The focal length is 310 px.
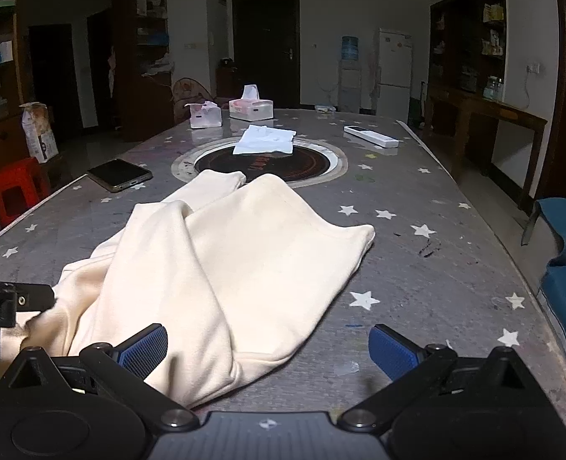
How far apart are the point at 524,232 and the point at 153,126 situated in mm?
4008

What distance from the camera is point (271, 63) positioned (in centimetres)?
435.1

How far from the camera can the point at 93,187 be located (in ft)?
1.51

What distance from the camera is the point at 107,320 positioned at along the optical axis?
0.558 feet

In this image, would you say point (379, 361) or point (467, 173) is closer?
point (379, 361)

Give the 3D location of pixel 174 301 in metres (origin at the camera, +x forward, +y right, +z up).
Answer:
(0.183, -0.068, -0.044)

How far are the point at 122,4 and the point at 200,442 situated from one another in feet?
13.89

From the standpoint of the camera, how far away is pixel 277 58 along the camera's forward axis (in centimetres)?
430.8

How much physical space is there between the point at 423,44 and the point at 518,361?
5165mm

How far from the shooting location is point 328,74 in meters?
4.34

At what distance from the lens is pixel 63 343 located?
16.0 centimetres

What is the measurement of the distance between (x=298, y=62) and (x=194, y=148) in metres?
4.43

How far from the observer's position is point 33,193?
4.680ft

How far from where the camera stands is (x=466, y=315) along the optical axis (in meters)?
0.22

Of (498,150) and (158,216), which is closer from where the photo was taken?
(158,216)

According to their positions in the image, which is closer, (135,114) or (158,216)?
(158,216)

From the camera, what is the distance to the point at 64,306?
0.17 metres

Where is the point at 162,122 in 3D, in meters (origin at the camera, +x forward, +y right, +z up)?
(3.777, -1.584, 1.464)

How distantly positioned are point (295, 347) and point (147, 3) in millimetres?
4381

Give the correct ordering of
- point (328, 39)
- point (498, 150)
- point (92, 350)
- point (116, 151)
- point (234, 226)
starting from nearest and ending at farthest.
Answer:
point (92, 350) → point (234, 226) → point (498, 150) → point (116, 151) → point (328, 39)

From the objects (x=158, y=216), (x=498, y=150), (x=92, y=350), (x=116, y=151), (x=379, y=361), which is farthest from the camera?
(x=116, y=151)

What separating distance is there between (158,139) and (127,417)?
0.78 m

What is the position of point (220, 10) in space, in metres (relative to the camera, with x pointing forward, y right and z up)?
(3.760, -0.877, 3.312)
